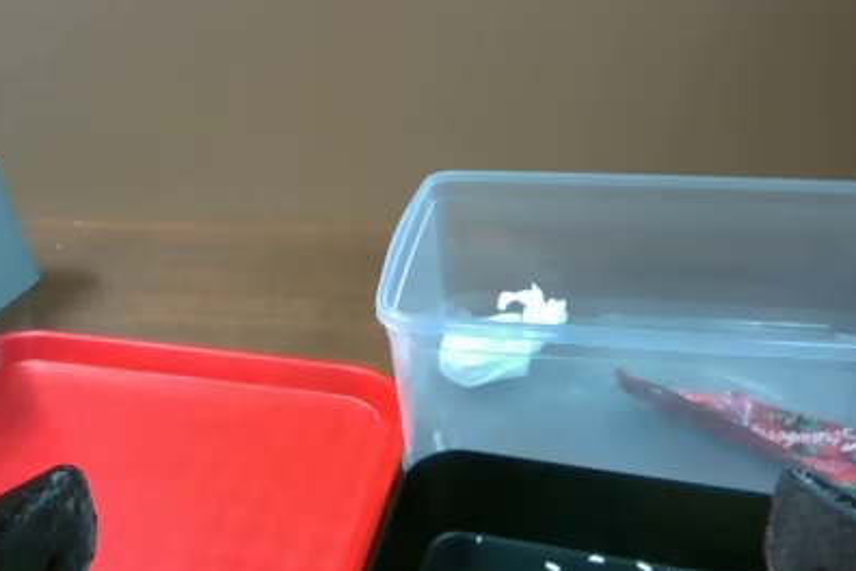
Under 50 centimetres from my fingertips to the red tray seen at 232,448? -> Yes
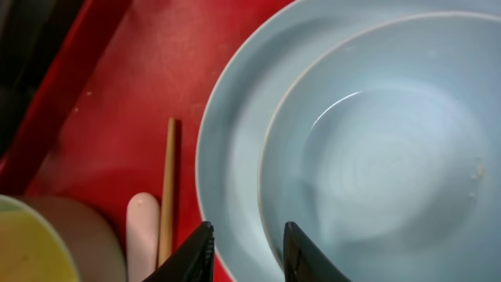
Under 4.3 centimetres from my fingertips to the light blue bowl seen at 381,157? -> No
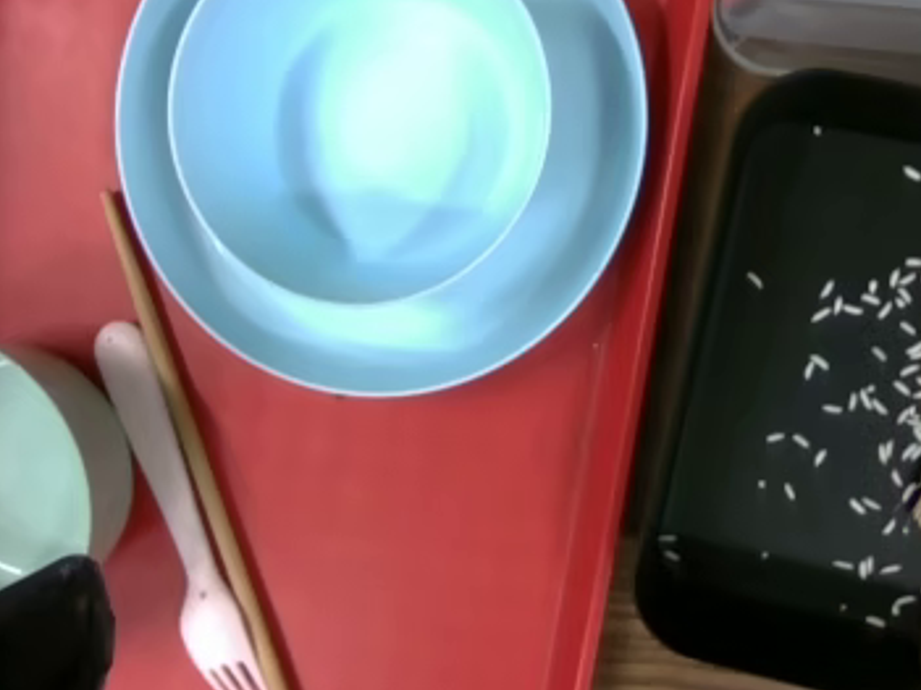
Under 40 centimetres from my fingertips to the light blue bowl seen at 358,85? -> Yes
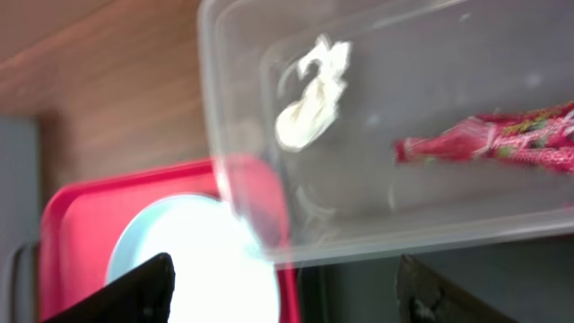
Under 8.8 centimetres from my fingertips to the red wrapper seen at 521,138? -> No
